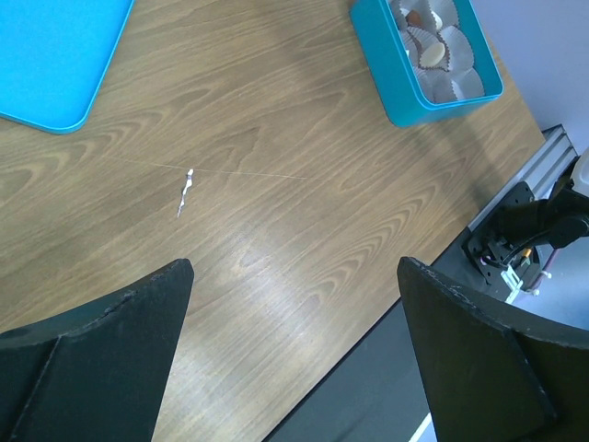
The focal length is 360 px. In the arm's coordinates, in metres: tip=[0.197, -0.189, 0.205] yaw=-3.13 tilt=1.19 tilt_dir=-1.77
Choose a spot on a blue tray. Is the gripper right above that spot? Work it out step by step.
Blue tray: pixel (58, 43)
Going straight down, the gripper lands at: (199, 294)
Offset right in the image: about -0.134 m
Offset up in the image: about 0.209 m
Image right, in the arm's axes = (cos(yaw), sin(yaw)) = (cos(-3.13), sin(-3.13)) = (-1.000, -0.012)
Image up, in the arm's axes = (-sin(yaw), cos(yaw)) = (0.012, -1.000)
Move = offset right * image right + offset up * image up = -0.134 * (-1.000, -0.012) + 0.209 * (0.012, -1.000) = (0.137, -0.207) m
Goal = tip + move = (0.197, -0.189) + (0.137, -0.207) = (0.334, -0.396) m
Distance to move = sqrt(0.137^2 + (-0.207)^2) = 0.248 m
Lined up (within 0.02 m)? 0.248 >= 0.02, so no
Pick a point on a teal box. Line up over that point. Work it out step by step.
Teal box: pixel (408, 108)
Going straight down, the gripper lands at: (199, 294)
Offset right in the image: about 0.233 m
Offset up in the image: about 0.227 m
Image right, in the arm's axes = (cos(yaw), sin(yaw)) = (cos(-3.13), sin(-3.13)) = (-1.000, -0.012)
Image up, in the arm's axes = (-sin(yaw), cos(yaw)) = (0.012, -1.000)
Move = offset right * image right + offset up * image up = 0.233 * (-1.000, -0.012) + 0.227 * (0.012, -1.000) = (-0.230, -0.230) m
Goal = tip + move = (0.197, -0.189) + (-0.230, -0.230) = (-0.033, -0.419) m
Distance to move = sqrt((-0.230)^2 + (-0.230)^2) = 0.325 m
Lined up to begin with (within 0.02 m)? 0.325 >= 0.02, so no
